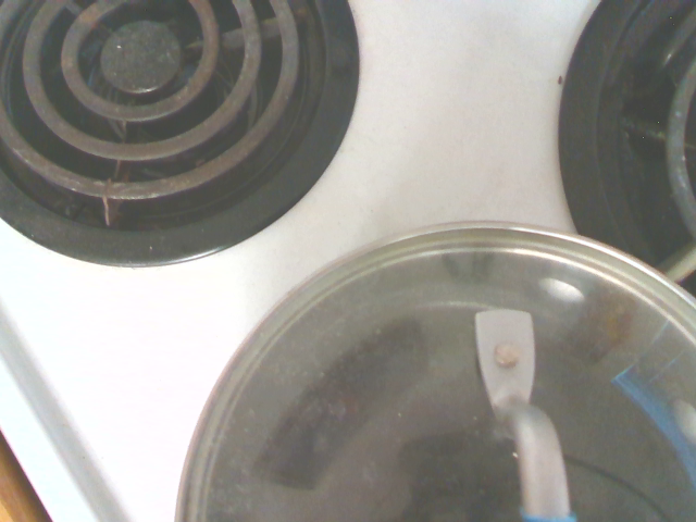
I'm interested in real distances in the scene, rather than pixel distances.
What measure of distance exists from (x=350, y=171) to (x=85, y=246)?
11.5 centimetres

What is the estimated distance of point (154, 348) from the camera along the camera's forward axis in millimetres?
270

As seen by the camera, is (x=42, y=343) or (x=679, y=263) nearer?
(x=679, y=263)

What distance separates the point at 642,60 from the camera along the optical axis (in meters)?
0.291

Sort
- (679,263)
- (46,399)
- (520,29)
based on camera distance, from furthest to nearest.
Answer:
1. (520,29)
2. (46,399)
3. (679,263)

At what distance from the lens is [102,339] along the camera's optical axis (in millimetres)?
271

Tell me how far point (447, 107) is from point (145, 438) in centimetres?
18.7

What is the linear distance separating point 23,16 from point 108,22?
38 millimetres

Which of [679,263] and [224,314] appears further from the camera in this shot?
[224,314]

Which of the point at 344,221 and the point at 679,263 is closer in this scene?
the point at 679,263

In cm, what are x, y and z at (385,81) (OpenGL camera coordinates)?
(1.6, 7.8, -29.3)

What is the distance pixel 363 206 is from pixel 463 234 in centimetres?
7.0

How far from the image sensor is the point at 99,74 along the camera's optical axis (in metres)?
0.289

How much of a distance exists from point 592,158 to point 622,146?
1.8 cm

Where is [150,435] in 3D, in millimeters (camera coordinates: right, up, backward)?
(-79, -71, -263)

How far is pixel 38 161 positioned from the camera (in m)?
0.274

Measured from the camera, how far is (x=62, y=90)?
28.7 cm

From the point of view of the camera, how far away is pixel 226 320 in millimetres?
272

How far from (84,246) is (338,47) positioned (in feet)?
0.453

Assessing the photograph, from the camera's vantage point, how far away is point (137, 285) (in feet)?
0.902

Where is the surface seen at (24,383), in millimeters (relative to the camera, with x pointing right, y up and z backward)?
(-129, -50, -264)

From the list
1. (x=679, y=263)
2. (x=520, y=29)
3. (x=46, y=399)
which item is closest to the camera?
(x=679, y=263)

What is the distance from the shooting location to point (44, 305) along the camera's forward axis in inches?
10.77
